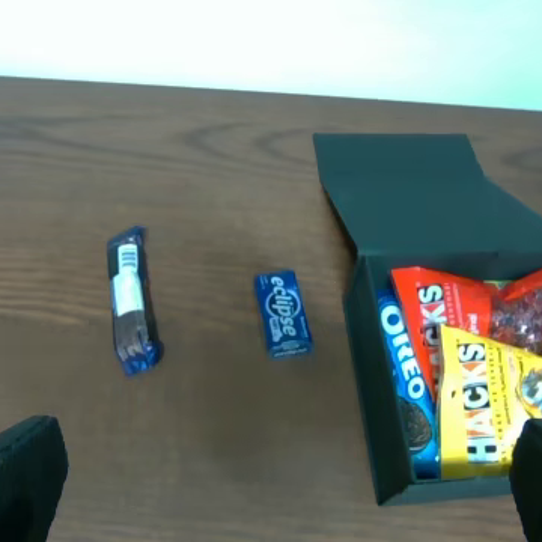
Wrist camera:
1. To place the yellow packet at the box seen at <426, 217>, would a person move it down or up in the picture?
up
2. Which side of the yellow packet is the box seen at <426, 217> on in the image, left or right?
left
